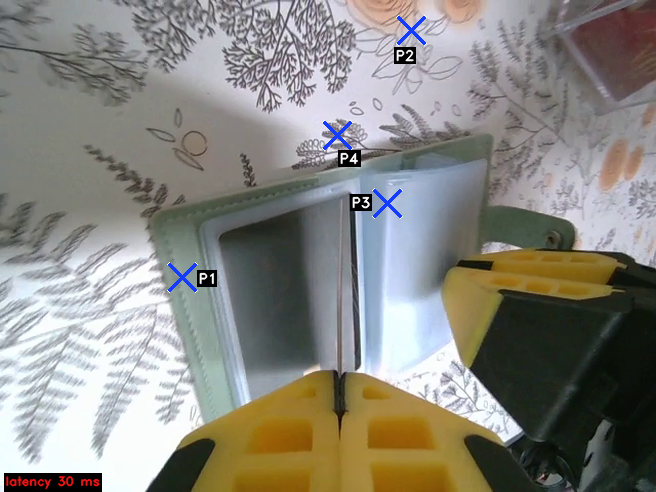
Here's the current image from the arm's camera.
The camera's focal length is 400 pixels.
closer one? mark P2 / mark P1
mark P1
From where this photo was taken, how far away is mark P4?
14.8 cm
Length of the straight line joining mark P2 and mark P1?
12.3 cm
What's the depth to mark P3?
15.6 cm
